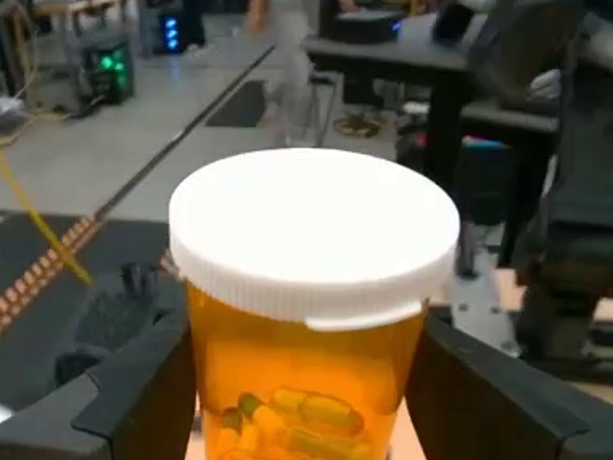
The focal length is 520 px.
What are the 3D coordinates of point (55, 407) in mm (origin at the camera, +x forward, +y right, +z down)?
(63, -32, 23)

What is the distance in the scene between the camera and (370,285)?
0.069 metres

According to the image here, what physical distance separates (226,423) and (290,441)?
1.3 cm

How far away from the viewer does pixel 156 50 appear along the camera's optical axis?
532.4 centimetres

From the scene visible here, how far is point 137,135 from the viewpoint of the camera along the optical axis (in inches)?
139.58

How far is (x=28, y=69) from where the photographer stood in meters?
3.872

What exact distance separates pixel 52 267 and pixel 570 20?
2230 mm

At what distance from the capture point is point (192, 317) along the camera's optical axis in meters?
0.087

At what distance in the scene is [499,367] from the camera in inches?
3.13

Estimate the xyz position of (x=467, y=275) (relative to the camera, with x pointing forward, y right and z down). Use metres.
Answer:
(0.571, 0.167, 0.049)

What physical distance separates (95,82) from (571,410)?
181.93 inches

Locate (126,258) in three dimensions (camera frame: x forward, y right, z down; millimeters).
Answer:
(2159, -774, 120)

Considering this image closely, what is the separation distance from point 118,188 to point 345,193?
2915 millimetres

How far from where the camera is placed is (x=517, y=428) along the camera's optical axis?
0.067 m

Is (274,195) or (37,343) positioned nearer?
(274,195)

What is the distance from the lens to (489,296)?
538mm

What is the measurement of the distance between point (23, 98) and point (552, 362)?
426.1cm

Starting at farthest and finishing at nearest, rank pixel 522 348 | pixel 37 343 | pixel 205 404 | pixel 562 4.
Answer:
pixel 37 343 > pixel 522 348 > pixel 562 4 > pixel 205 404

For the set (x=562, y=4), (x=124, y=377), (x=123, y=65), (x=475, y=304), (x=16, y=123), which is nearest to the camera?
(x=124, y=377)

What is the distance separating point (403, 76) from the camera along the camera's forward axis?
3.458 ft

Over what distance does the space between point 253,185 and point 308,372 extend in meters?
0.031

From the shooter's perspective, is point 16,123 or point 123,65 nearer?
point 16,123
